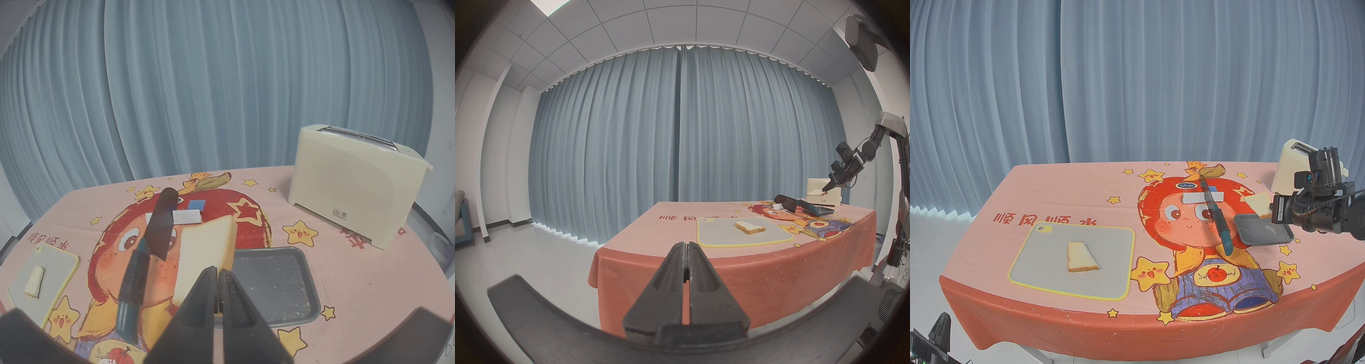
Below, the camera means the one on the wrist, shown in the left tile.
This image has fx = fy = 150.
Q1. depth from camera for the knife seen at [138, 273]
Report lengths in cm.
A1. Close to 12.7 centimetres.

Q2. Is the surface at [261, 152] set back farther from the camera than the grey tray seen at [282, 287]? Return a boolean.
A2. true

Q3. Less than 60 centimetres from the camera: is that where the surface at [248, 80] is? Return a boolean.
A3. false

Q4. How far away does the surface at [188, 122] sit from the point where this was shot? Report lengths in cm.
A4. It's 87.1 centimetres away.

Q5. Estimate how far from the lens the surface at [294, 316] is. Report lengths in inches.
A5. It's about 4.6 inches away.

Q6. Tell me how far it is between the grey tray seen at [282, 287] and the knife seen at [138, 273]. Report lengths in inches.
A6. approx 6.9 inches

